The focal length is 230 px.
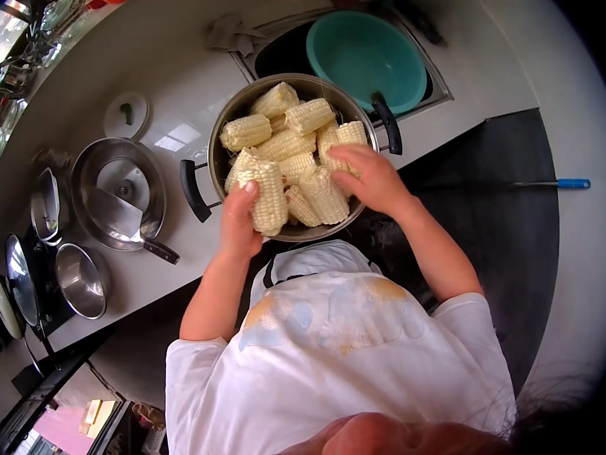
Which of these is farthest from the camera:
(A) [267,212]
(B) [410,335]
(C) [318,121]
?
(C) [318,121]

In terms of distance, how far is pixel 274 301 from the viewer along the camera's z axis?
0.30 m

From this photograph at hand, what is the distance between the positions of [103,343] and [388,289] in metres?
2.54

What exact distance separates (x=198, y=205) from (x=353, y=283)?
0.887 ft

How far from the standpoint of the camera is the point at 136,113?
1.431 ft

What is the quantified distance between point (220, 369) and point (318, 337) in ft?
0.43

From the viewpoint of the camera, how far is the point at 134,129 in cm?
44.4

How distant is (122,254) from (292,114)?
55.6cm

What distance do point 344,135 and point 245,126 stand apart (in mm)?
173

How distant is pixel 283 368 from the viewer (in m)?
0.21

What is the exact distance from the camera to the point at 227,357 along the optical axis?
25.5 cm

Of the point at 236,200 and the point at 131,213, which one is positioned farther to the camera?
the point at 131,213

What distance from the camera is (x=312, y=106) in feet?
1.21

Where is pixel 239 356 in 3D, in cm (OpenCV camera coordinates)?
(-7.3, 15.7, 24.1)

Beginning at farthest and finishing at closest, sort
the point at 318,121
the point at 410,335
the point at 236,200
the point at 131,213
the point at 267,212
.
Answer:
the point at 131,213
the point at 318,121
the point at 267,212
the point at 236,200
the point at 410,335

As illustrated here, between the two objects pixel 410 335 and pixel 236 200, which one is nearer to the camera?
pixel 410 335

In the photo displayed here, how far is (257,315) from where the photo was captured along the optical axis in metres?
0.28

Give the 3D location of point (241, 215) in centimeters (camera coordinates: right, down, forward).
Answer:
(-7.5, -1.5, 27.6)

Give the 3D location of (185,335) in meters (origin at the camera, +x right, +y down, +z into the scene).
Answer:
(-0.188, 0.179, 0.314)

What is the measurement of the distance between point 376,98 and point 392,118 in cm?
38.6

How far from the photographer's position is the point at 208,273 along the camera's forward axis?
1.003 feet

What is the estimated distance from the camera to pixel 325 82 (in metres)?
0.36
